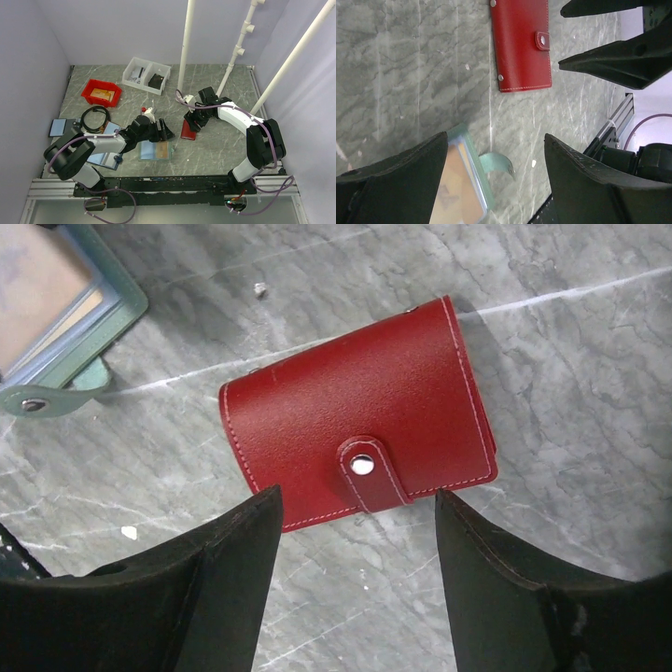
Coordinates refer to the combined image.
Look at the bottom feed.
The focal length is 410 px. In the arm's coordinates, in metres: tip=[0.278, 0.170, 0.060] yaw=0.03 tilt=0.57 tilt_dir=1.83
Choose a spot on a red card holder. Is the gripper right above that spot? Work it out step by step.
Red card holder: pixel (356, 448)
Where the gripper would land: (365, 477)
Gap right in the picture ≈ -0.004 m
Gap up in the picture ≈ 0.012 m
Picture right, in the arm's axes = (cos(yaw), sin(yaw)) = (cos(0.03), sin(0.03)) = (1.000, 0.030)
Picture up, in the arm's axes = (-sin(yaw), cos(yaw)) = (-0.030, 1.000)
Move = gap right × picture right + gap up × picture up = -0.004 × (1.000, 0.030) + 0.012 × (-0.030, 1.000) = (-0.004, 0.012) m
Target = tip + move = (0.278, 0.170) + (-0.004, 0.012) = (0.274, 0.182) m
Distance to move = √((-0.004)² + 0.012²) = 0.013 m
Lined up (within 0.02 m)? 0.013 < 0.02, so yes
